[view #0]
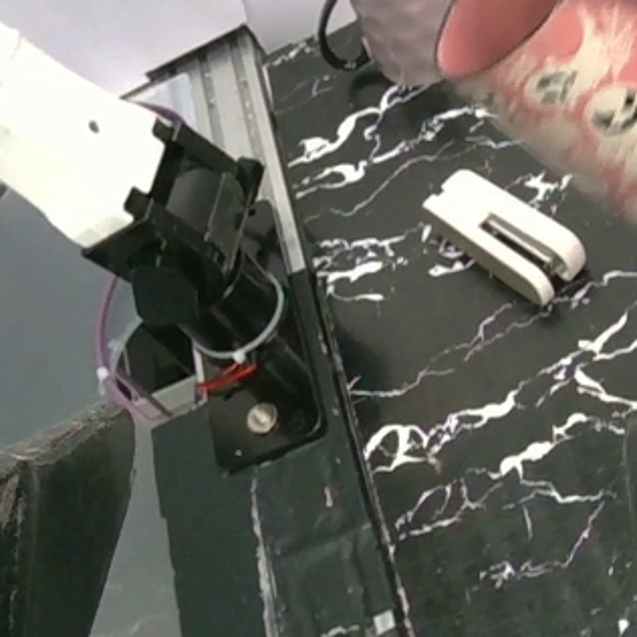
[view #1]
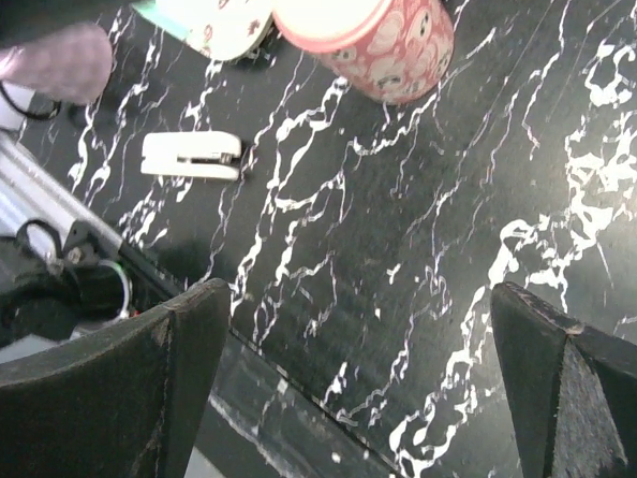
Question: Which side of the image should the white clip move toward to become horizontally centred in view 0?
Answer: left

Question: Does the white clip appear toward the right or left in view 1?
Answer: left

